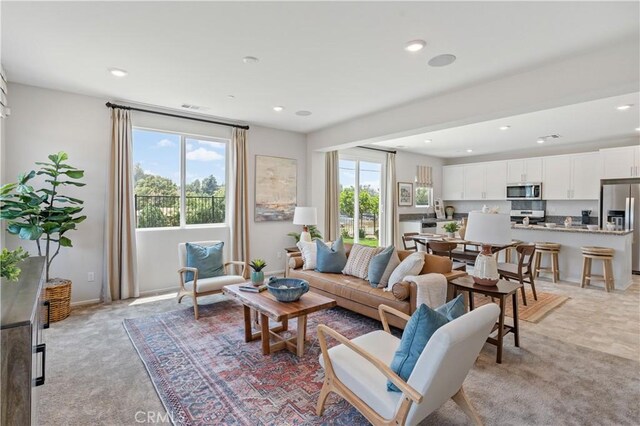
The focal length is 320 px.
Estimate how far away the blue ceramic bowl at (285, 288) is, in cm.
301.4
